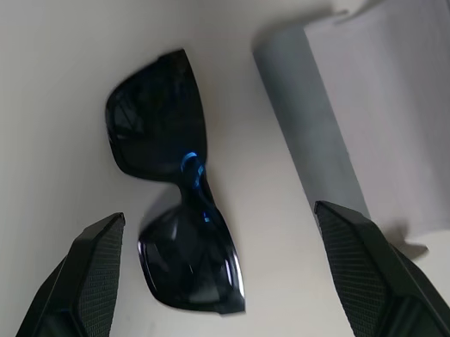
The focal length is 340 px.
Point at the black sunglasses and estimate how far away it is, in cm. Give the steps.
Location: (181, 186)
Edge pixels: (142, 68), (199, 311)
Size in pixels = sqrt((199 - 142)**2 + (311 - 68)**2) = 250 px
Real size ~ 13.5 cm
Depth = focal length * real size / size in pixels = 340 * 13.5 / 250 = 18.4 cm
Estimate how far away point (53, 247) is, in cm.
18.1
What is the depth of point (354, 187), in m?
0.188
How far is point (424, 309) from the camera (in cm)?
6.7
